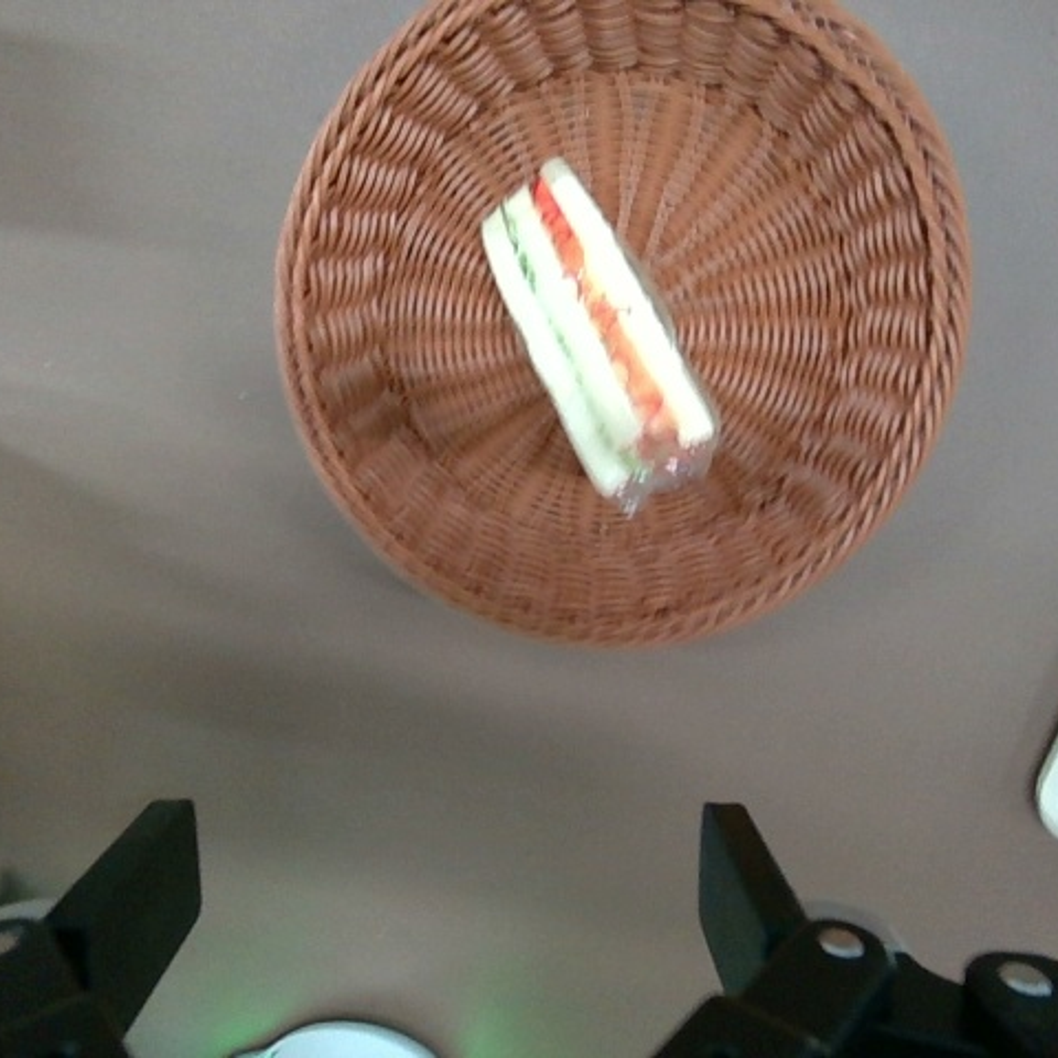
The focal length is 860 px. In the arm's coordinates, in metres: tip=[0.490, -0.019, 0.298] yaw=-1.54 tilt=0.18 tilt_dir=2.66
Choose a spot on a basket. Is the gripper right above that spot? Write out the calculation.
Basket: at (761, 153)
Where the gripper would land: (540, 467)
Error right in the picture ~ 0.096 m
Error up in the picture ~ 0.143 m
Picture right, in the arm's axes = (cos(yaw), sin(yaw)) = (cos(-1.54), sin(-1.54)) = (0.031, -1.000)
Picture up, in the arm's axes = (-sin(yaw), cos(yaw)) = (1.000, 0.031)
Move = error right * picture right + error up * picture up = 0.096 * (0.031, -1.000) + 0.143 * (1.000, 0.031) = (0.146, -0.092) m
Goal = tip + move = (0.490, -0.019) + (0.146, -0.092) = (0.636, -0.111) m
Distance to move = sqrt(0.146**2 + (-0.092)**2) = 0.173 m
Lined up (within 0.02 m)? 0.173 >= 0.02, so no
